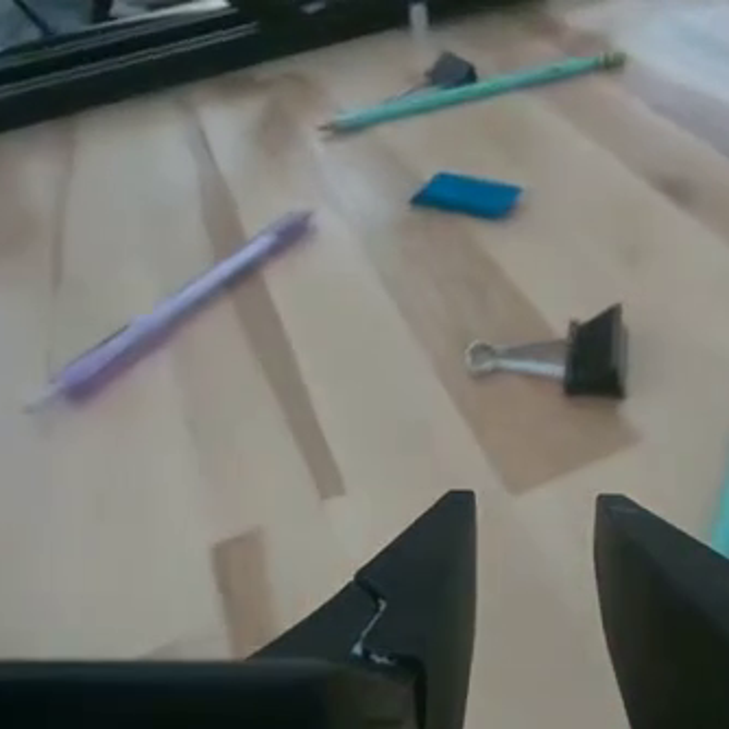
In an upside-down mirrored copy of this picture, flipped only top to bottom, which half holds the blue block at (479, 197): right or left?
right
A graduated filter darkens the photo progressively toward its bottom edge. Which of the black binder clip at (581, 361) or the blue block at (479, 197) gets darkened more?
the black binder clip
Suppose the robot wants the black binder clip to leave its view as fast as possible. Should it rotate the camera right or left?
left
